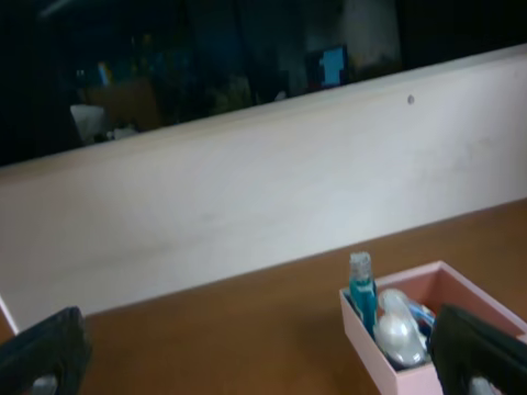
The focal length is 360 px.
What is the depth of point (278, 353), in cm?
62.5
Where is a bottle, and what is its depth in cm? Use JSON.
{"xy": [399, 343], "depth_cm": 44.7}
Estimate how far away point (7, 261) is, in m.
0.783
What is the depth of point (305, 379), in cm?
56.4
